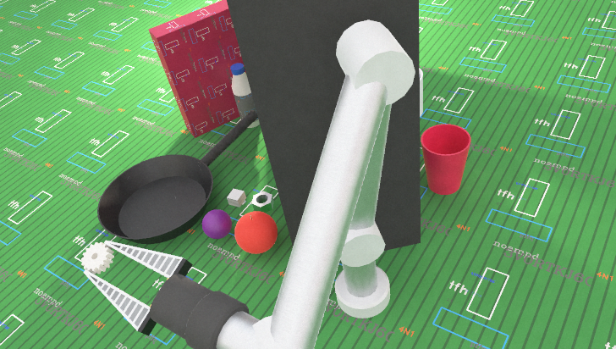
How far from the camera would you say the ball seen at (x=217, y=224) is (cm)? Reply in plain English.
It's about 99.0 cm away.
Would you say the gear seen at (x=97, y=257) sits under 50 cm away from the camera?
No.
Say whether the block seen at (x=236, y=197) is located less than 200 cm from the camera that shot this.
Yes.
How far back from the lens is point (x=458, y=138) (cm)? Reply in plain English.
The camera is 99.8 cm from point (x=458, y=138).
Now determine: the cup seen at (x=445, y=165) or point (x=146, y=179), which is farther from the camera? Reply in plain English.
Looks like point (x=146, y=179).
Which lies at a shorter distance from the camera: point (x=250, y=194) or point (x=191, y=1)? Reply in plain English.
Closer: point (x=250, y=194)
